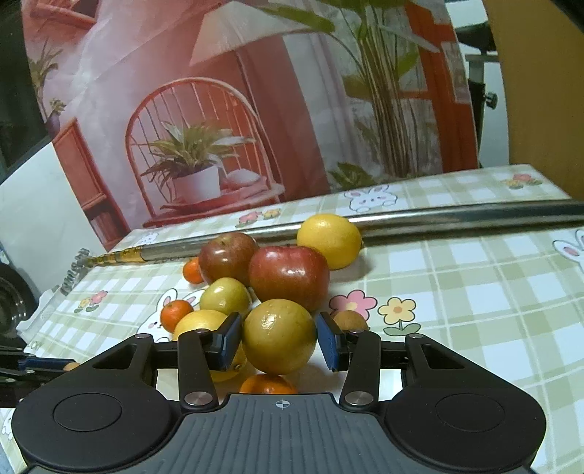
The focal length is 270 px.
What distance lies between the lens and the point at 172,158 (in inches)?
26.04

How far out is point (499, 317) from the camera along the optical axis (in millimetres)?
154

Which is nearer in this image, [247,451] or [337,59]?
[247,451]

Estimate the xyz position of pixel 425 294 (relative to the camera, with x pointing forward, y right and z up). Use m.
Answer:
(0.204, 0.121, -0.033)

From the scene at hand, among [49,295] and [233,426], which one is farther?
[49,295]

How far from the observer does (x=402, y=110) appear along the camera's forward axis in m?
0.492

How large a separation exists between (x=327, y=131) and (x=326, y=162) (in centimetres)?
7.6

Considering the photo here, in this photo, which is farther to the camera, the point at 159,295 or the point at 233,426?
the point at 159,295

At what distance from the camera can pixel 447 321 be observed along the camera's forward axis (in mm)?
174

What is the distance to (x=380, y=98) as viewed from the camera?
491mm

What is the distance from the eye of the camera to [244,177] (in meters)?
0.667

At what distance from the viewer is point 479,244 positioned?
22.2cm

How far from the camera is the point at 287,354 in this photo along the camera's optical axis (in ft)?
0.410

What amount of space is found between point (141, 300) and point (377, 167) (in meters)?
0.556

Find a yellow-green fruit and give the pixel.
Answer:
(279, 335)

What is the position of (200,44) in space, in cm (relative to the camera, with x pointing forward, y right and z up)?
(47.1, -18.4, 48.8)

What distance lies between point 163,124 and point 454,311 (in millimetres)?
722

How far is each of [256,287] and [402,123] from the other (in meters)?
0.515

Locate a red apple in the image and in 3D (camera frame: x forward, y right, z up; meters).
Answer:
(288, 275), at (0.208, 0.006, -0.015)
